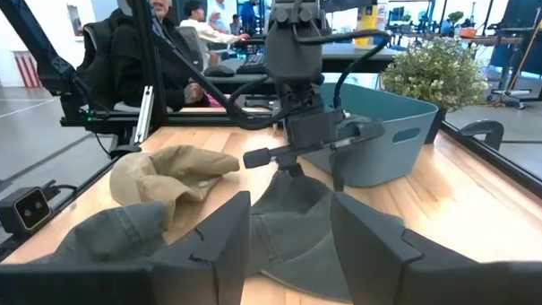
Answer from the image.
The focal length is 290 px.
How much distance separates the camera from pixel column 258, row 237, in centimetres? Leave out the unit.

34.7

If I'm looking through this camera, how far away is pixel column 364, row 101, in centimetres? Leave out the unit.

61.3

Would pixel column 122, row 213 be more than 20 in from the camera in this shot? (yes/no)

No

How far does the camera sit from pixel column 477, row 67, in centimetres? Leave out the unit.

55.9

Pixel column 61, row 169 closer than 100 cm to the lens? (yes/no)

No

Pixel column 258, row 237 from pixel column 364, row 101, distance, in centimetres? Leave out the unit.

39.8

